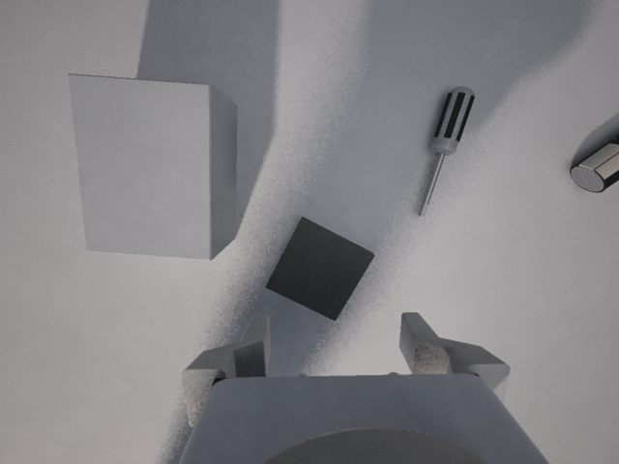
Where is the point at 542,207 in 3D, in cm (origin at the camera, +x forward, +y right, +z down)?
(23.1, 18.5, -2.0)

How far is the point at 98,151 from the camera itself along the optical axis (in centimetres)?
16.9

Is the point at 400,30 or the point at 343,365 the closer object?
the point at 400,30

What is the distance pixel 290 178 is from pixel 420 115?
0.108m

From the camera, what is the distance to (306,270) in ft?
0.780

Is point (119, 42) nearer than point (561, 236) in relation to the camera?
Yes

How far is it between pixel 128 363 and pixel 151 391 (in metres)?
0.034

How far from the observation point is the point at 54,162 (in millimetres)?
230

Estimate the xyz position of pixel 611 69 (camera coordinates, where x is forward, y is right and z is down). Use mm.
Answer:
(209, 217, -117)

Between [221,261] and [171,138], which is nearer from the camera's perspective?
[171,138]

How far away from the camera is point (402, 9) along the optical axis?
7.97 inches

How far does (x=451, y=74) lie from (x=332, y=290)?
7.32 inches

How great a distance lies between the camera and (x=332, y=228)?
23.8cm

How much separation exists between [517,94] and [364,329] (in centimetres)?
21.9

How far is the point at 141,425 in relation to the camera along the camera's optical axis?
11.24 inches

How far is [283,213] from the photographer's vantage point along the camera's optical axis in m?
0.236

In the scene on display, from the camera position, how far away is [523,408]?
0.899ft

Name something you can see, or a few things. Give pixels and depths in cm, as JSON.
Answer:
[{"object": "box", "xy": [155, 166], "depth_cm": 17.0}, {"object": "tile", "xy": [319, 269], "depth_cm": 23.7}, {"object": "screwdriver", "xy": [448, 133], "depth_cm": 20.3}]
